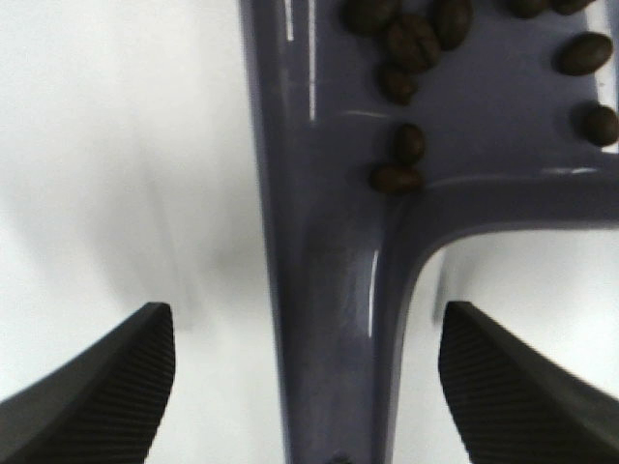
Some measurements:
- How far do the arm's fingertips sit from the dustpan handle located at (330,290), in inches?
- About 1.2in from the dustpan handle located at (330,290).
